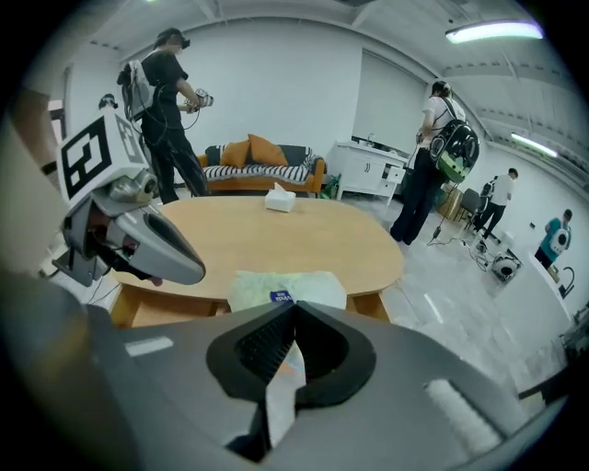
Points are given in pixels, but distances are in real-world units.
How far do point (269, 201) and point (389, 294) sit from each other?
88.6cm

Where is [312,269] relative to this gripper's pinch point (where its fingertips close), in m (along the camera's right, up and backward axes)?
(0.043, -0.024, -0.195)

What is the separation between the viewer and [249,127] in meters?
1.621

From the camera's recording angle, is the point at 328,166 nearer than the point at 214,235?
No

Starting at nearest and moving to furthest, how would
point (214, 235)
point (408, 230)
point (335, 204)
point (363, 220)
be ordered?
1. point (214, 235)
2. point (363, 220)
3. point (335, 204)
4. point (408, 230)

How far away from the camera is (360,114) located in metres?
1.658

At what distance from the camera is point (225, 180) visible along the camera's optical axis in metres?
1.407

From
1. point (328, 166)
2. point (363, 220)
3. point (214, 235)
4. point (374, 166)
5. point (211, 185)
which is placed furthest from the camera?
point (328, 166)

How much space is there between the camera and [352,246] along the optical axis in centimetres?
38.2

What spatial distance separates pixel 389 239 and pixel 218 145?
235.5 cm

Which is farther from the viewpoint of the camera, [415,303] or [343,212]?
[415,303]

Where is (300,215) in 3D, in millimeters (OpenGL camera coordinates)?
(15, 71, -496)

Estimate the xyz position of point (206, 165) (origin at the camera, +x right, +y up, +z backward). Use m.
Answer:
(-1.318, 1.033, -1.711)

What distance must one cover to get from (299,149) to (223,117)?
120.7 cm

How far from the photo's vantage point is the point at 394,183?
177.8 cm

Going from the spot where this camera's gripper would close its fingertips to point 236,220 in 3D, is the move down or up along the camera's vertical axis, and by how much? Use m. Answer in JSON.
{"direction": "up", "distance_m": 0.103}

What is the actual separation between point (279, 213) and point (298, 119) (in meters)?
1.911

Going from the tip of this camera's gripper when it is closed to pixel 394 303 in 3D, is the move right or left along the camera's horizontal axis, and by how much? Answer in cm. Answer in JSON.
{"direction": "right", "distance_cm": 60.3}

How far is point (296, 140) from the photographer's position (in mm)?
1783

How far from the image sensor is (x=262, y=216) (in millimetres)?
470

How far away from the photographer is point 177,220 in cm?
41.1

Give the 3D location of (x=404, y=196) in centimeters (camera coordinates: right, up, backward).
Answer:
(202.2, 73.0, -217.3)

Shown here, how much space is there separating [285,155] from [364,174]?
1.126 meters

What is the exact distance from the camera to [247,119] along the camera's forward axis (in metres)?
1.545

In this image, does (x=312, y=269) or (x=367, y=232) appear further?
(x=367, y=232)

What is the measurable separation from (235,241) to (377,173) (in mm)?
2058

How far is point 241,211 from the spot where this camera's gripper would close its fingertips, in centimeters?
45.2
